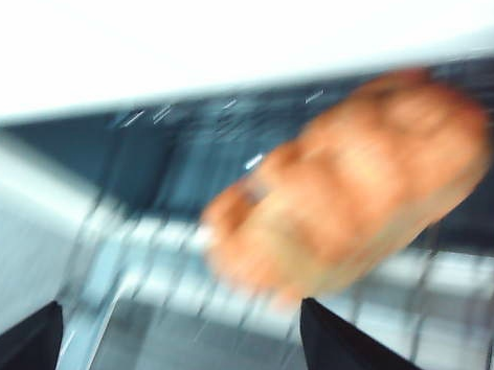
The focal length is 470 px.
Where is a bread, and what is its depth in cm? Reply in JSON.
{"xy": [349, 199], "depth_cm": 15.4}
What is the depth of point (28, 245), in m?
0.478
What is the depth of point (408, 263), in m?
0.208
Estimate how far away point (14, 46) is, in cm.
15.4
